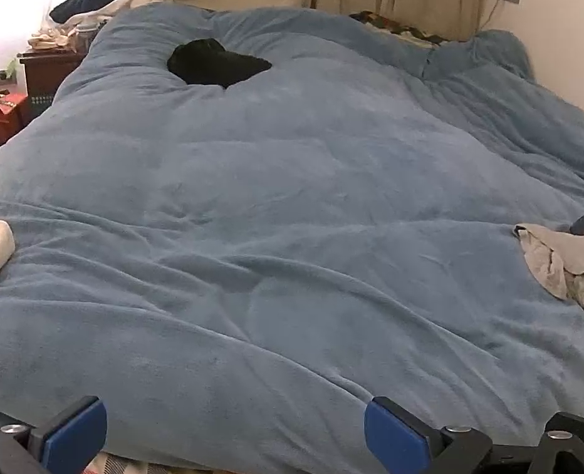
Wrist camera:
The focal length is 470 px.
[request] Who's closer to the camera, the spot at pixel 491,108 or the spot at pixel 161,262?
[reply] spot at pixel 161,262
[request] the depth at the blue duvet at 301,209 in inches? Number only.
[reply] 25.3
